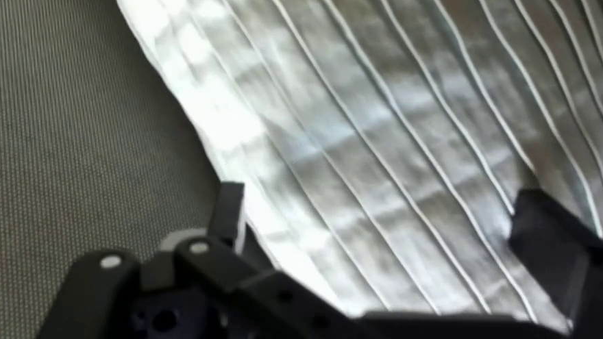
[request] The surface at <498, 183> is how far from the camera?
Options: 54.3 centimetres | 9.7 centimetres | 17.3 centimetres | 30.6 centimetres
[reply] 17.3 centimetres
[request] The surface at <371, 148> is how far from the camera?
Options: 33.0 centimetres | 23.5 centimetres | 11.9 centimetres | 16.7 centimetres
[reply] 16.7 centimetres
[request] The striped fabric near <380, 118> is how far from the camera?
Options: 16.5 centimetres | 35.1 centimetres
[reply] 16.5 centimetres
[request] The surface at <412, 146> is how far from the camera?
Options: 16.7 centimetres | 8.2 centimetres
[reply] 16.7 centimetres
[request] The surface at <316, 65> is how far from the camera?
Options: 8.7 centimetres | 16.3 centimetres
[reply] 16.3 centimetres
